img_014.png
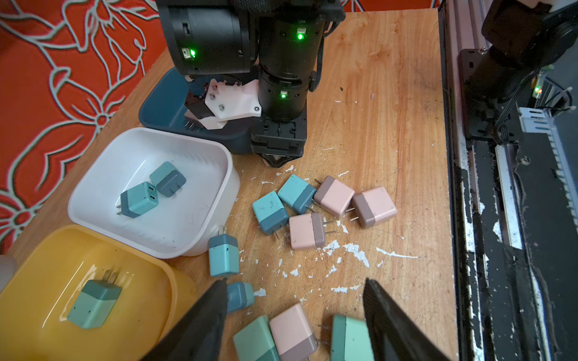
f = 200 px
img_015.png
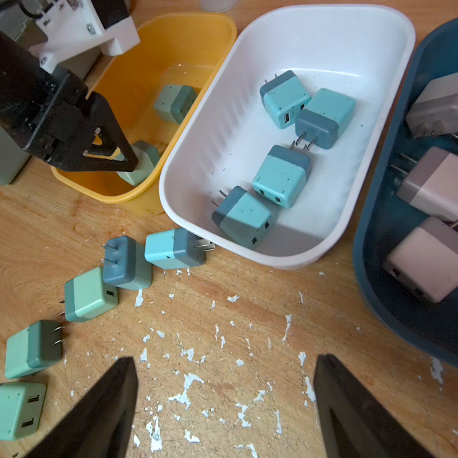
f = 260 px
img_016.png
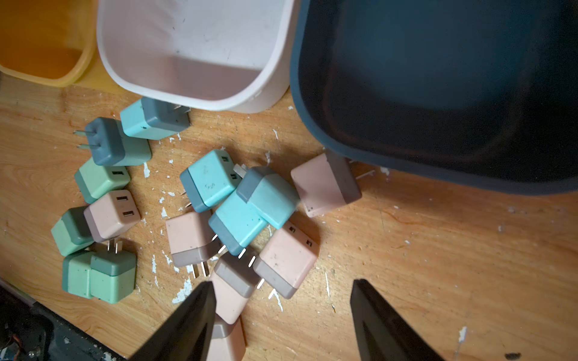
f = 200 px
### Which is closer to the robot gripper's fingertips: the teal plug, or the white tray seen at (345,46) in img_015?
The teal plug.

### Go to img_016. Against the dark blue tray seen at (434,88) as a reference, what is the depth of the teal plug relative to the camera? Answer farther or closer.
Farther.

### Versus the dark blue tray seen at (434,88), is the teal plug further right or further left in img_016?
Left.

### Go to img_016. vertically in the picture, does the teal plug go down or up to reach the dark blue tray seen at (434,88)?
Up.

